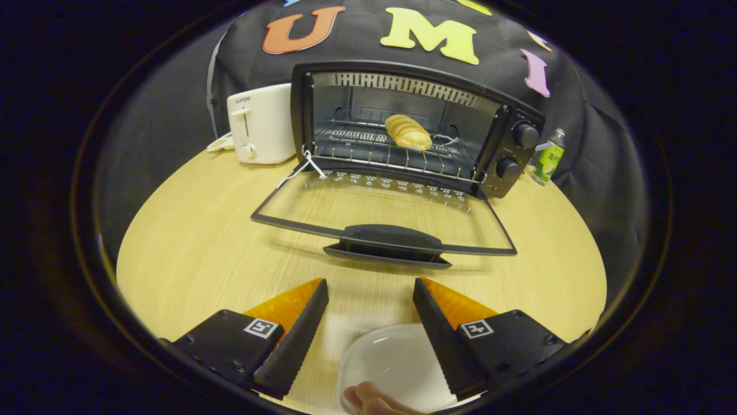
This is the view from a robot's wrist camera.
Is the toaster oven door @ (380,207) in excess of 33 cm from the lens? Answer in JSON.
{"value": false}
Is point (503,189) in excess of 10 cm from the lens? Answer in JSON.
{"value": true}
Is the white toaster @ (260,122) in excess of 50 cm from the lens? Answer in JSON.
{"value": false}
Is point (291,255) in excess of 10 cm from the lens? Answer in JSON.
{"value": true}
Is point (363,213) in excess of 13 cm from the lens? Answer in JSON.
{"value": true}
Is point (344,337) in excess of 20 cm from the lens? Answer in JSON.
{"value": false}
